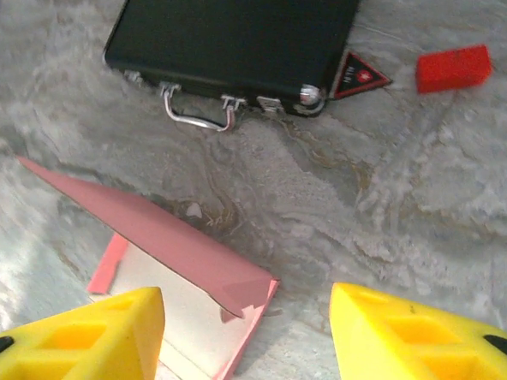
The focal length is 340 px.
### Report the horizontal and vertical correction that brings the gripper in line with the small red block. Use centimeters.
20.9 centimetres right; 2.9 centimetres up

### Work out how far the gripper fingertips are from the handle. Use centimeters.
About 32.2 centimetres

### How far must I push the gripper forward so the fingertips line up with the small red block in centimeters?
About 26.3 centimetres

